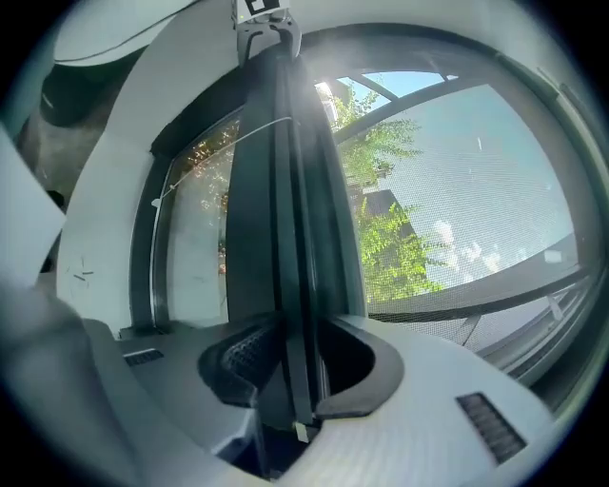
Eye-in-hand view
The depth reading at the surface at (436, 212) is 28 centimeters.
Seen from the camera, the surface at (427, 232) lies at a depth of 30 centimeters.
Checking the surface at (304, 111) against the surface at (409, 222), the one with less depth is the surface at (304, 111).
